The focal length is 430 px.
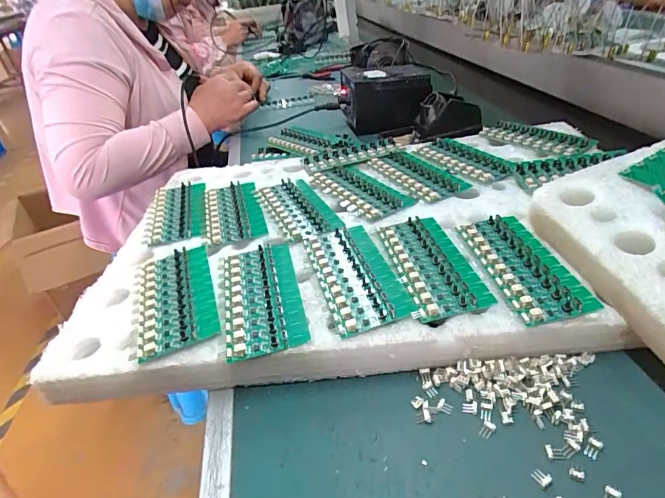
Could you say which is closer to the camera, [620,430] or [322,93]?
[620,430]

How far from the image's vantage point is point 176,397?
4.059 feet

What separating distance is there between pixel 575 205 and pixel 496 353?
15.3 cm

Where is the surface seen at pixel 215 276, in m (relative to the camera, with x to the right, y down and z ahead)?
(-0.106, 0.025, 0.409)

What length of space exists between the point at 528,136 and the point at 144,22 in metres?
0.762

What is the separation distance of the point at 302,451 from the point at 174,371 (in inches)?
4.47

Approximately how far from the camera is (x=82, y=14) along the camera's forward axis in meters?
0.717

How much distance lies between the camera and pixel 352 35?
57.60 inches

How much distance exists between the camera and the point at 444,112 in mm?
639

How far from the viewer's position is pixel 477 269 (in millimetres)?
365

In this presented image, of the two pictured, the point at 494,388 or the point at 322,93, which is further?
the point at 322,93

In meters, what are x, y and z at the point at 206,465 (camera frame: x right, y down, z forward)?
(-0.083, 0.144, 0.298)

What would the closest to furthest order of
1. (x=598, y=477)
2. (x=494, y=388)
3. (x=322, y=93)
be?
1. (x=598, y=477)
2. (x=494, y=388)
3. (x=322, y=93)

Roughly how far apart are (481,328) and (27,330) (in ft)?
6.306

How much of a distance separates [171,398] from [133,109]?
0.793 metres

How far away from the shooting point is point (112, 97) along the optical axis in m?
0.756

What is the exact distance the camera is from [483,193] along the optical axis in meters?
0.470

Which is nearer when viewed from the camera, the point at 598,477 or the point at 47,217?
the point at 598,477

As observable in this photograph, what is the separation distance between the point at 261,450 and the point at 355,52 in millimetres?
763

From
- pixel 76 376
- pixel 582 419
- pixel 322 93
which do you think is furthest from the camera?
pixel 322 93

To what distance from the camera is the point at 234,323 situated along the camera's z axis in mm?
347

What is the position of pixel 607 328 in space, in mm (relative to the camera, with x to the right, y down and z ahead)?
(200, 58, 303)

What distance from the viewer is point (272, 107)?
979 mm
